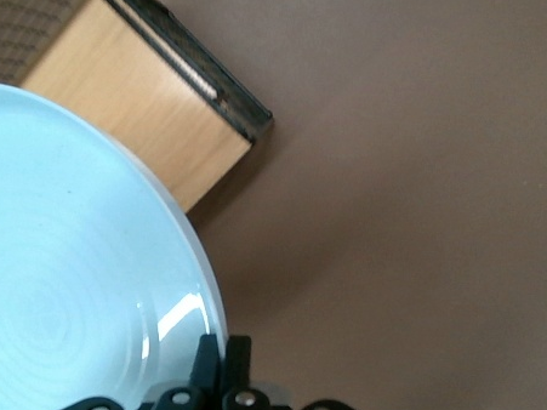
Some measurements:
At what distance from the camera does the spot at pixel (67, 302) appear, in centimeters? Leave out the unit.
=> 18.4
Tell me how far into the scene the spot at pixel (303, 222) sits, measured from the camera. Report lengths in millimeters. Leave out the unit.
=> 504
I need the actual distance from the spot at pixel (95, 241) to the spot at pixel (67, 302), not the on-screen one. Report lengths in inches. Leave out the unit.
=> 1.2
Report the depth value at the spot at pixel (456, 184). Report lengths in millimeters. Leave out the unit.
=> 486
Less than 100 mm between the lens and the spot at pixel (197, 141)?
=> nope
